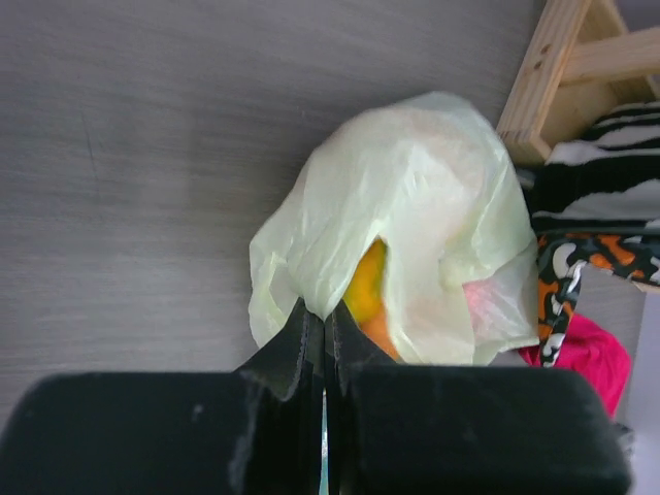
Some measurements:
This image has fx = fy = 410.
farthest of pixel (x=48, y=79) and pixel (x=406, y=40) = Pixel (x=406, y=40).
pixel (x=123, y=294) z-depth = 0.306 m.
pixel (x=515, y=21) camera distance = 0.500 m.
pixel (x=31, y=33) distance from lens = 0.257 m.
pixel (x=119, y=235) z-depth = 0.300 m.
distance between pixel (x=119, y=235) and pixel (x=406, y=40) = 0.334 m.
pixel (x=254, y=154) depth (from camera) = 0.346 m.
